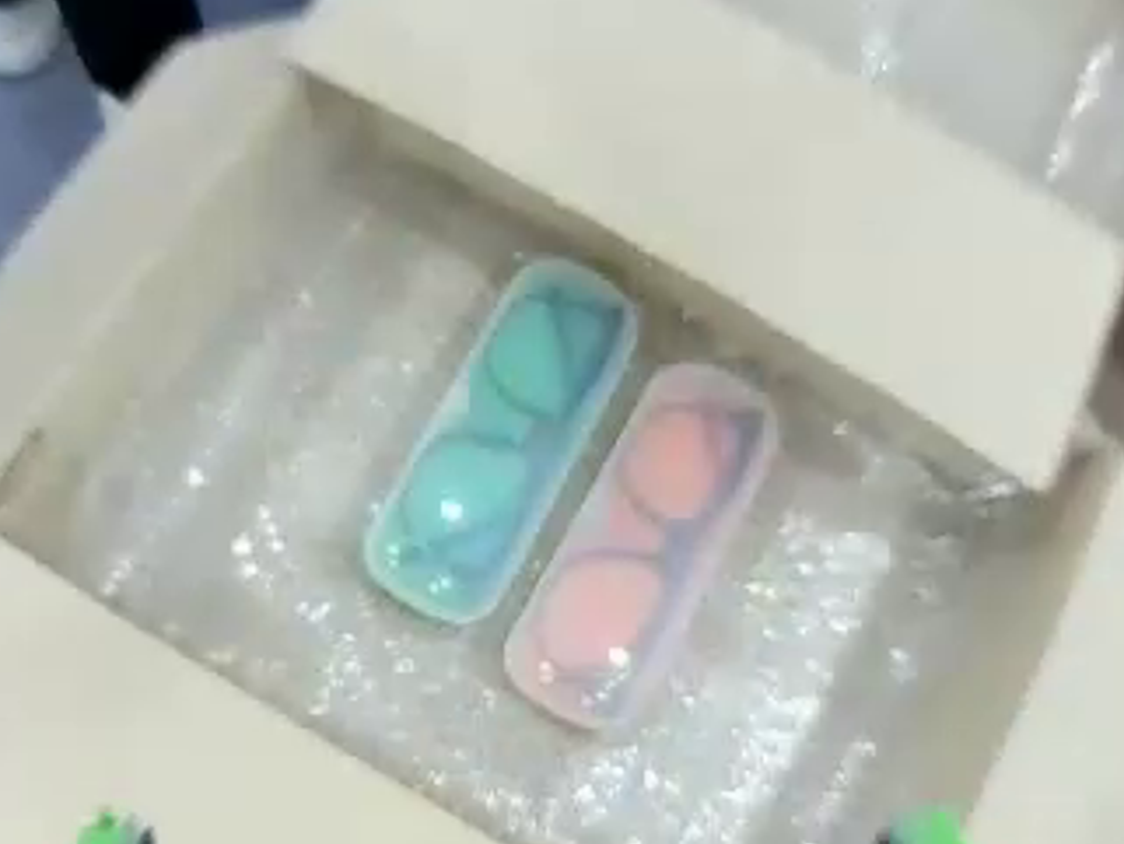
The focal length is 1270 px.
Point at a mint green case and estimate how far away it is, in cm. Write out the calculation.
Pixel: (502, 436)
Edge pixels: (441, 407), (570, 477)
Span in the image = √((570 − 441)² + (477 − 407)²) = 147 px
Real span ≈ 6.2 cm
Distance from the camera = focal length × real span / span in the image = 1270 × 6.2 / 147 = 53.6 cm
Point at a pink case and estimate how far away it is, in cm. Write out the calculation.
Pixel: (642, 541)
Edge pixels: (552, 716), (738, 379)
Span in the image = √((738 − 552)² + (716 − 379)²) = 385 px
Real span ≈ 17.3 cm
Distance from the camera = focal length × real span / span in the image = 1270 × 17.3 / 385 = 57.1 cm
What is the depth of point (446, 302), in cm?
56.3
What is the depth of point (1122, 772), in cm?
46.1
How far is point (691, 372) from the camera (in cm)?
56.2
